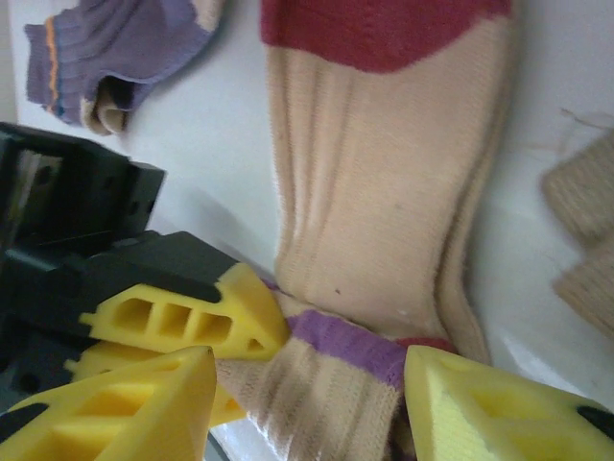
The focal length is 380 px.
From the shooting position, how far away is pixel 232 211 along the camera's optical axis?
187 mm

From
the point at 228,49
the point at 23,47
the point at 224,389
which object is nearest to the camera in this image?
the point at 224,389

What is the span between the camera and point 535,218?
0.094 m

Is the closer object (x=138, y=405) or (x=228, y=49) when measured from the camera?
(x=138, y=405)

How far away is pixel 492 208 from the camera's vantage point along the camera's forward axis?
0.332 feet

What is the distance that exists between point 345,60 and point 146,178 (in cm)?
8.8

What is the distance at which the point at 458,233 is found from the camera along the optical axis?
0.339ft

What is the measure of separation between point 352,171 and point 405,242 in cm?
2.9

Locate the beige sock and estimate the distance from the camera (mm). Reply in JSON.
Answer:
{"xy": [384, 191], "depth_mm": 115}

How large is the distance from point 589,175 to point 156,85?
0.728 ft

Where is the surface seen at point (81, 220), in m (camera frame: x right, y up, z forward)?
(-0.075, 0.003, 0.126)

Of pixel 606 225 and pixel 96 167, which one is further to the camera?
pixel 96 167

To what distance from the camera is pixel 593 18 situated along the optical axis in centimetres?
8.1

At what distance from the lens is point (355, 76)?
0.116 meters

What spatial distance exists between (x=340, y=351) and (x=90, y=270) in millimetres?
76

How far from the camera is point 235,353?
0.400ft

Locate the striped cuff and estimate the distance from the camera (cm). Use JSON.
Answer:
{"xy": [342, 344], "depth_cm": 11.6}

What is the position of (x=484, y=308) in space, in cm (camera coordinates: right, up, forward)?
(5.1, -2.2, 10.6)

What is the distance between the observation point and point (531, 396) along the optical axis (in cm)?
6.7
